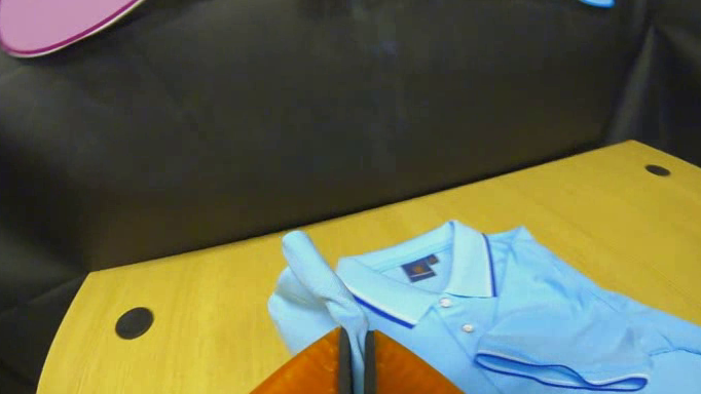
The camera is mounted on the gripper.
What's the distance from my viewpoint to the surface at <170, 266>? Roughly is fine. 359 mm.
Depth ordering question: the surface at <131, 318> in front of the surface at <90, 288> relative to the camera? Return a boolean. True
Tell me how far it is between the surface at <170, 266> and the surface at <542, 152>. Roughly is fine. 586 mm.
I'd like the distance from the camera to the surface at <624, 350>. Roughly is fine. 164 mm.
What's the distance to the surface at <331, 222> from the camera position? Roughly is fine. 419 mm.
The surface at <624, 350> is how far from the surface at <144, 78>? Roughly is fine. 530 mm.
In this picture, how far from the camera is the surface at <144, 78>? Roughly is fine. 277 mm.
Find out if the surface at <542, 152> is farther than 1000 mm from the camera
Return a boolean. False
